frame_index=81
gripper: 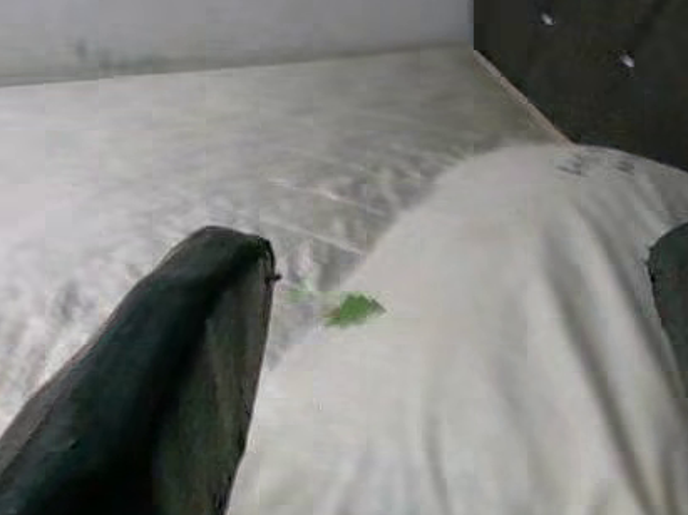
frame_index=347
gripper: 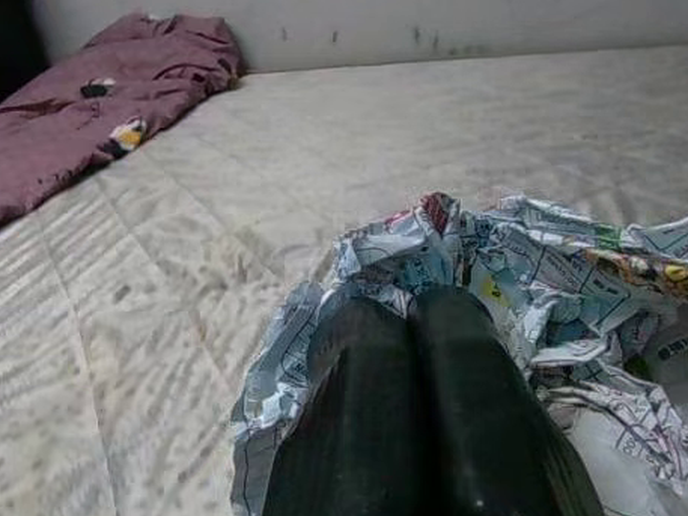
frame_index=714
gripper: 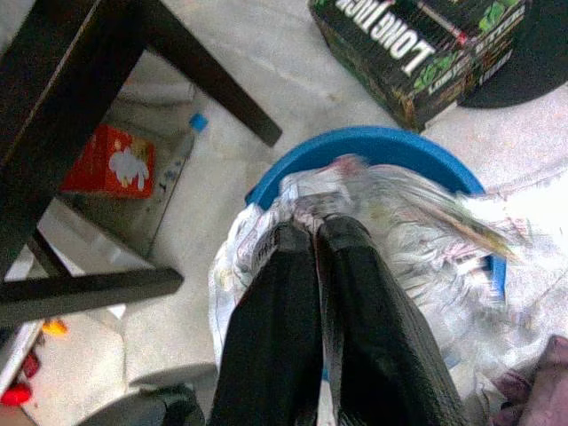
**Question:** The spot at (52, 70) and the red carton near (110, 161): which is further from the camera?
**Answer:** red carton near (110, 161)

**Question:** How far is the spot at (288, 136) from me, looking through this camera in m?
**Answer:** 0.651

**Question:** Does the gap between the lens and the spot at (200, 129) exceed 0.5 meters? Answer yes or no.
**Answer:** Yes.

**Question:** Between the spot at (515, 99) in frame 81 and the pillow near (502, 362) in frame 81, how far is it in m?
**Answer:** 0.812

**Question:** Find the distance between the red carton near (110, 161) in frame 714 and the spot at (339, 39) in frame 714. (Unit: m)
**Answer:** 0.436

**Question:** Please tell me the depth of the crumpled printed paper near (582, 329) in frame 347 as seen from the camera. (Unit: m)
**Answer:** 0.111

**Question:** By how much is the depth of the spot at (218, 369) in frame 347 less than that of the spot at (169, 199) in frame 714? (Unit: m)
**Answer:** 0.275

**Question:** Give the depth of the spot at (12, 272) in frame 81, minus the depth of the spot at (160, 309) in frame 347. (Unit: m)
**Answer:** 0.280

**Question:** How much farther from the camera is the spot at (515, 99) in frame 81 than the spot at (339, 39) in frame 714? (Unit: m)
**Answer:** 0.639

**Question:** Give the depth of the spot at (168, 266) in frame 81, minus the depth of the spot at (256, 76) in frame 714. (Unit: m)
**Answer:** -0.587

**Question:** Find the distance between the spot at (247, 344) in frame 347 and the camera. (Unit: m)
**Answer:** 0.491

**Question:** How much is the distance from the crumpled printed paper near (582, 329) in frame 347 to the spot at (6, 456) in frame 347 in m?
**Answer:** 0.435

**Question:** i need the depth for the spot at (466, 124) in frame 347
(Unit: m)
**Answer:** 0.874

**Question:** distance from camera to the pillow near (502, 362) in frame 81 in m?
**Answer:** 0.435

